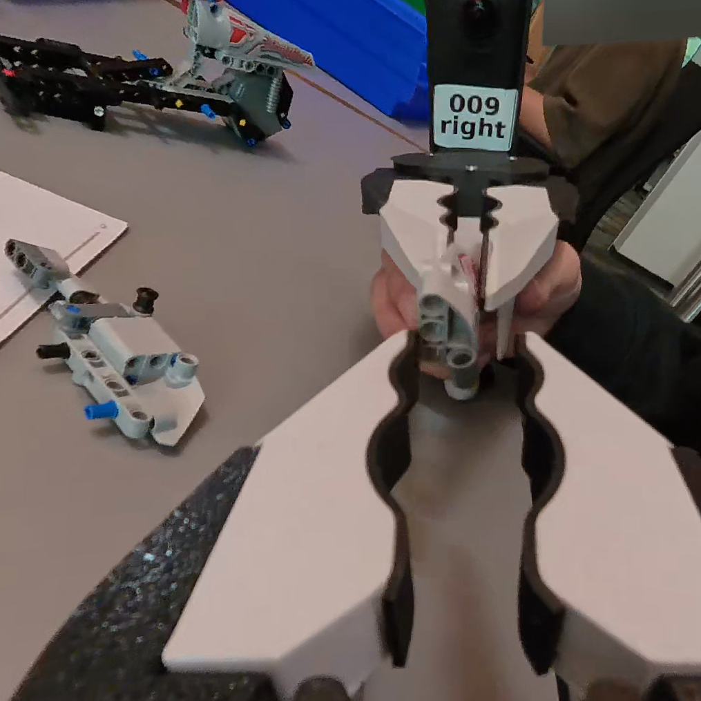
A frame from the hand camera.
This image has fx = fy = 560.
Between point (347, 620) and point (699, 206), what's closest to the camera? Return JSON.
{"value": "point (347, 620)"}
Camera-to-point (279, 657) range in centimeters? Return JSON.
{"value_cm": 6.4}
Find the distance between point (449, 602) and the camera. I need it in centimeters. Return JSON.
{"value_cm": 20.1}
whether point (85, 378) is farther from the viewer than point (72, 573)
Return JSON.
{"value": true}
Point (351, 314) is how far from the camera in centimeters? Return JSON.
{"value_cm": 33.3}
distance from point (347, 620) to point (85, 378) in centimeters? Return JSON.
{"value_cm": 17.6}
